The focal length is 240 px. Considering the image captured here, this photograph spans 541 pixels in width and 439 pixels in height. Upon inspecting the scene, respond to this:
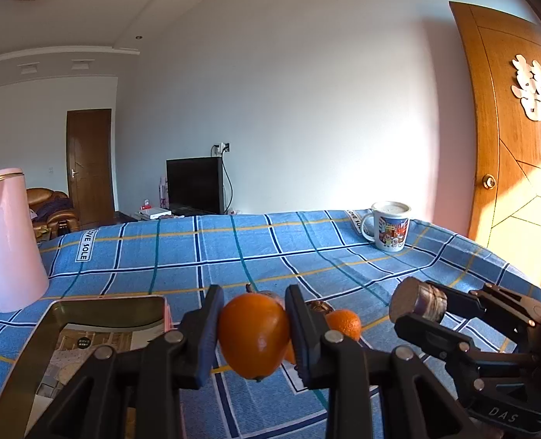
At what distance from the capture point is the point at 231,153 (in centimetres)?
177.7

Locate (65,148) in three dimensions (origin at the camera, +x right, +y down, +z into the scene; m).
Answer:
(-3.377, -1.273, 2.739)

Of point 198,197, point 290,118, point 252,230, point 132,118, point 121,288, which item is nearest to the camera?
point 121,288

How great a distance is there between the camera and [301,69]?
1.28 meters

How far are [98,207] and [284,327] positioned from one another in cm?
461.5

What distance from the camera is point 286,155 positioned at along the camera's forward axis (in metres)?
1.48

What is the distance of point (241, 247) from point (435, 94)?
1.19m

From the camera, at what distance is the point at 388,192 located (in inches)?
44.91

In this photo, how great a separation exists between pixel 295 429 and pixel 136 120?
11.980 ft

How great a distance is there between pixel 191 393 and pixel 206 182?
5.585 ft

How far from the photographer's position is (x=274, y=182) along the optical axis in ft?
5.17

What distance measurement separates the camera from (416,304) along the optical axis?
0.390ft

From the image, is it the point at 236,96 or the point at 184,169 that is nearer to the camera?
the point at 236,96

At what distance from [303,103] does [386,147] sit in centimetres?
57.0

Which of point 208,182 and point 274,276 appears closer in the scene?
point 274,276

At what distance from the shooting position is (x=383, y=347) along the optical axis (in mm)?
210

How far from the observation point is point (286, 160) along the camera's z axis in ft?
4.89

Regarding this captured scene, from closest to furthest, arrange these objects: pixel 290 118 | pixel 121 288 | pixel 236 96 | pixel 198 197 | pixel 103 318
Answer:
pixel 103 318 → pixel 121 288 → pixel 290 118 → pixel 236 96 → pixel 198 197

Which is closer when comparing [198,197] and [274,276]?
[274,276]

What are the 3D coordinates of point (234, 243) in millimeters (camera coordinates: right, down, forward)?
(-68, 47, 452)

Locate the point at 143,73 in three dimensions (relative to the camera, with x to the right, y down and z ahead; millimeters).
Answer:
(-1747, -2123, 2546)

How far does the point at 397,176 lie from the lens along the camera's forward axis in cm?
109.4

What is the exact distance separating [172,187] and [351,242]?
6.341 feet
